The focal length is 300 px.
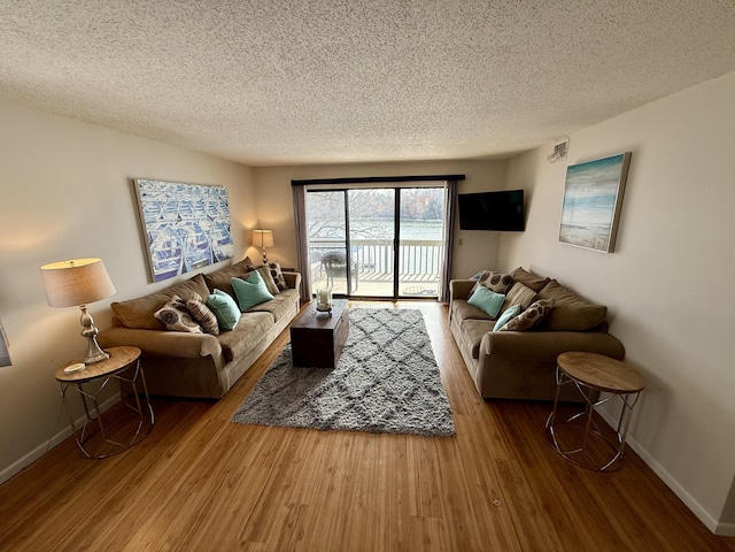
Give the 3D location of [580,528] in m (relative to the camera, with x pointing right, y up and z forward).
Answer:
(1.12, -1.33, 1.56)

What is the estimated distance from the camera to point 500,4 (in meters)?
1.03

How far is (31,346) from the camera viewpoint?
1982 millimetres

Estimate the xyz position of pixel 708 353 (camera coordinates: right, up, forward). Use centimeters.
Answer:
(181, -41, 157)

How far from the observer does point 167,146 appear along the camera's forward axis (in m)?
3.19

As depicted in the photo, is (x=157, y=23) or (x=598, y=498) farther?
(x=598, y=498)

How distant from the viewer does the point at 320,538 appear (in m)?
1.52

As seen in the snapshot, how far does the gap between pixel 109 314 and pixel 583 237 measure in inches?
165

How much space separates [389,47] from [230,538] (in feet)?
8.22

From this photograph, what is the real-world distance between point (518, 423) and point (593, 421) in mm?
619

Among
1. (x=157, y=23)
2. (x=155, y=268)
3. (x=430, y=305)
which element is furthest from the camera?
(x=430, y=305)

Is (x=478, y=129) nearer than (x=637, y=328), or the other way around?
(x=637, y=328)

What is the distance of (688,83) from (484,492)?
262 cm

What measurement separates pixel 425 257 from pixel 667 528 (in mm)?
4210

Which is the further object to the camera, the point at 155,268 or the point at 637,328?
the point at 155,268

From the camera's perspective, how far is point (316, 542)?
59.3 inches

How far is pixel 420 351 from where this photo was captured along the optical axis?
133 inches

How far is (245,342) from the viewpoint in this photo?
114 inches

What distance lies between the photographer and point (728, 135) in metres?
1.51

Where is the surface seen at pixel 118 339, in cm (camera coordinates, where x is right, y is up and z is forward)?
(-201, -51, 239)

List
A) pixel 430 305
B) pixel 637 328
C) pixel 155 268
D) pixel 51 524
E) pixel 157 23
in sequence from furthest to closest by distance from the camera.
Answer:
pixel 430 305
pixel 155 268
pixel 637 328
pixel 51 524
pixel 157 23

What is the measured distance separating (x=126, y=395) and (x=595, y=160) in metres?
4.58

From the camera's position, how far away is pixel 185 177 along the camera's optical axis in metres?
3.46
